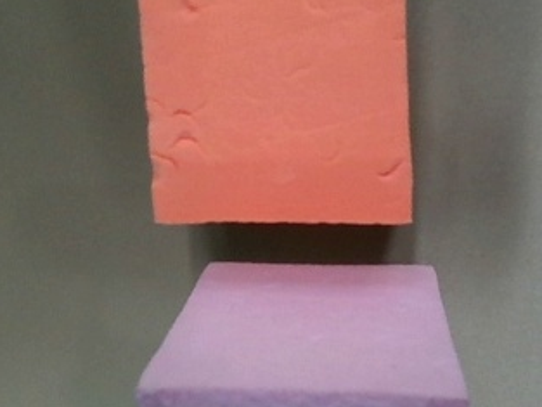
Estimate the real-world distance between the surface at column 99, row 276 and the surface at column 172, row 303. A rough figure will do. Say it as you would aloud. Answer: Three centimetres
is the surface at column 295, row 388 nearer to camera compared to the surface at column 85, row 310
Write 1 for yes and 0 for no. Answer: 1
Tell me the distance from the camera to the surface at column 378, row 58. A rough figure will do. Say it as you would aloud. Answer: Fifteen centimetres
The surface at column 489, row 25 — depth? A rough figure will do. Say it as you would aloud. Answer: Nineteen centimetres
